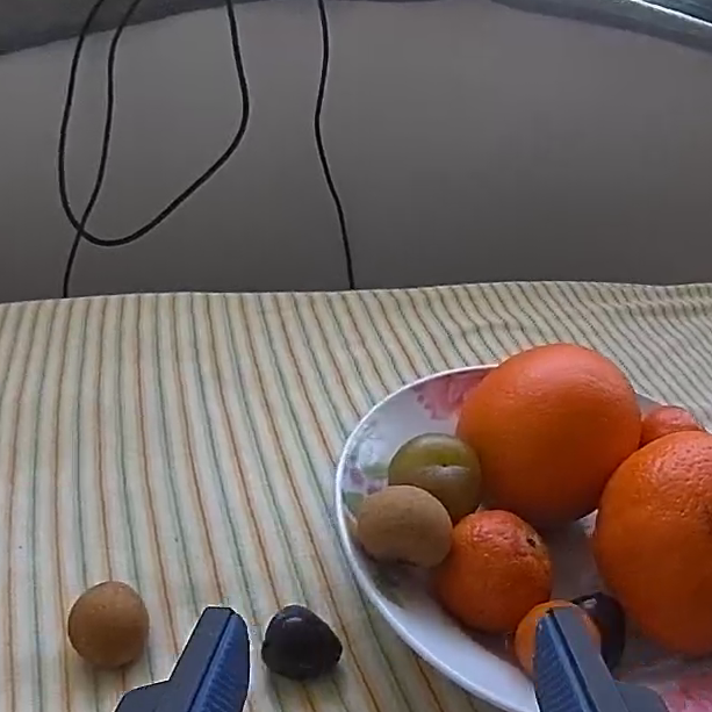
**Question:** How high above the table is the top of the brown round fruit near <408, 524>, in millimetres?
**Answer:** 47 mm

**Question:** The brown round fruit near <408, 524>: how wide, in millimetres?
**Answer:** 28 mm

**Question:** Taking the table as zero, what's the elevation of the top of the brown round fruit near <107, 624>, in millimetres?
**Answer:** 18 mm

